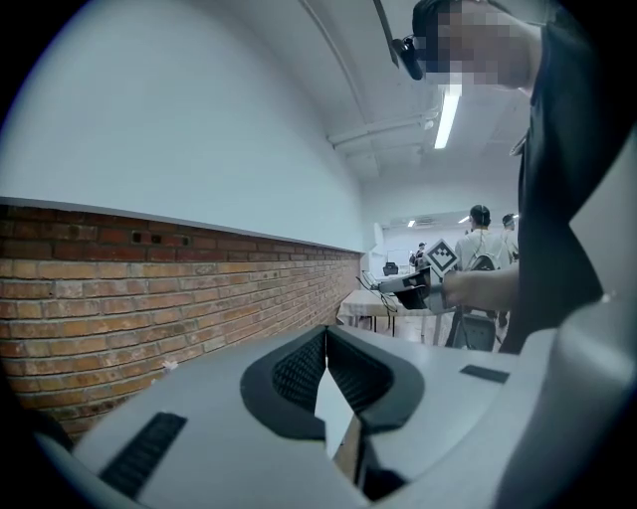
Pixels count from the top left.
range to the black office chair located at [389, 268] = 4.516 metres.
